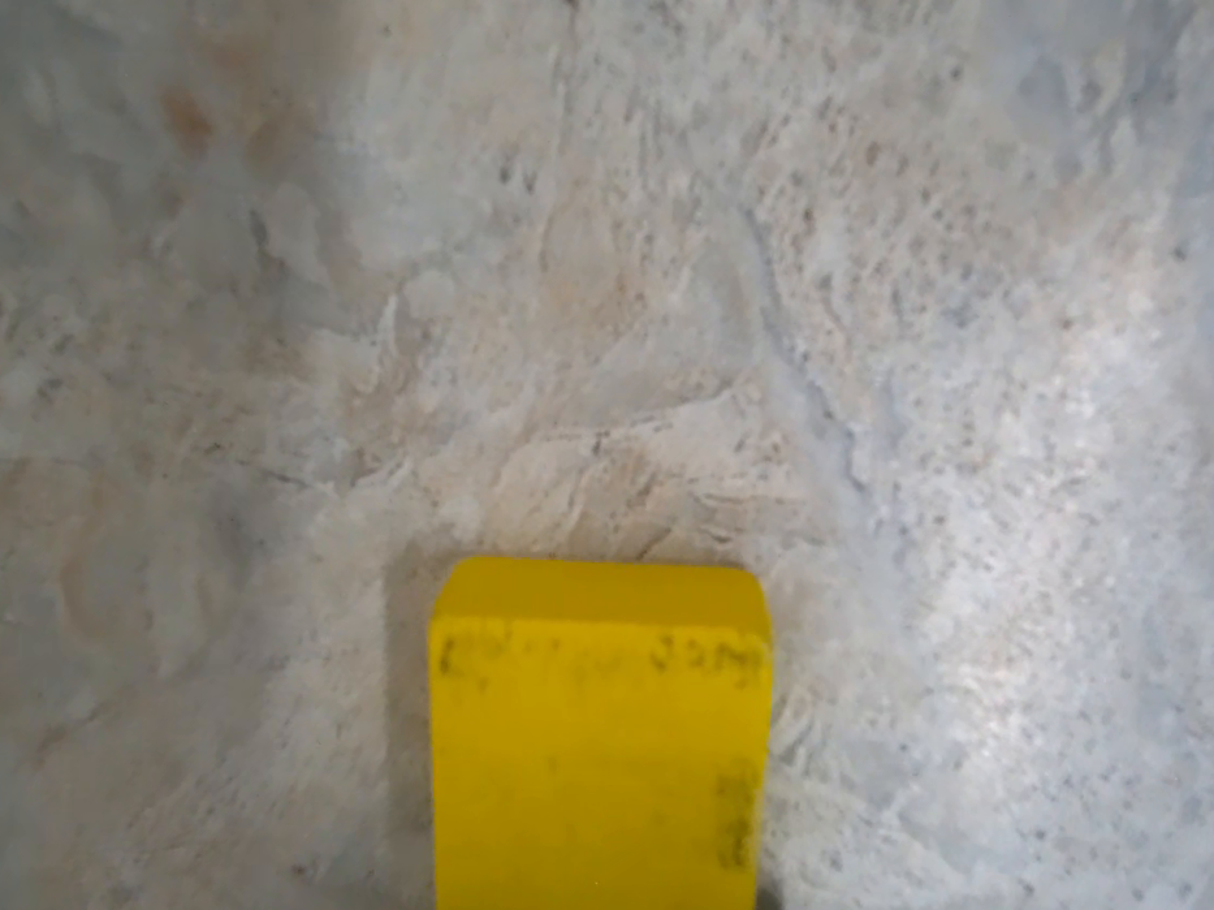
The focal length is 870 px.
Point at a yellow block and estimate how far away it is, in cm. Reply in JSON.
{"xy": [599, 668], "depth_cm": 7.4}
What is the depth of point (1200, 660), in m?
0.085
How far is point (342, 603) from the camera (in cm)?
8.7
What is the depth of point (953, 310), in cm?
7.8
